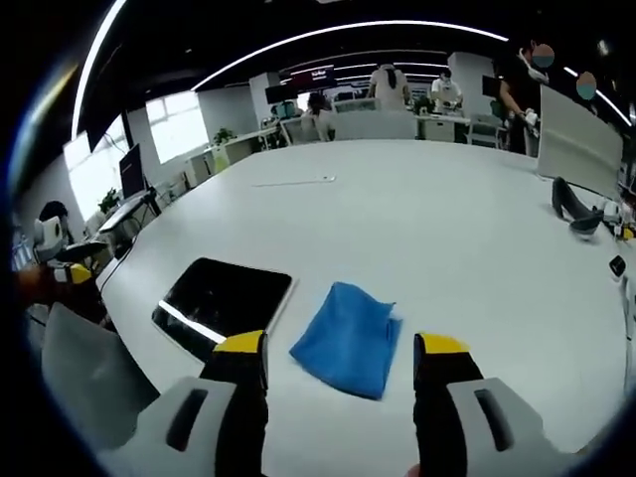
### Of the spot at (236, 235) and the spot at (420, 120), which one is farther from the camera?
the spot at (420, 120)

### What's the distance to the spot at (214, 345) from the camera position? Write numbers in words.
twenty centimetres

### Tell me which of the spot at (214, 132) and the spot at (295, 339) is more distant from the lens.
the spot at (214, 132)

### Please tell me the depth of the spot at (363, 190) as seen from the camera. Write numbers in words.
forty-eight centimetres

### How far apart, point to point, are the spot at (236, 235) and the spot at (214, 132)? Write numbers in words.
five hundred forty-three centimetres

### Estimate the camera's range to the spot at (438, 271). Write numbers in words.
twenty-five centimetres

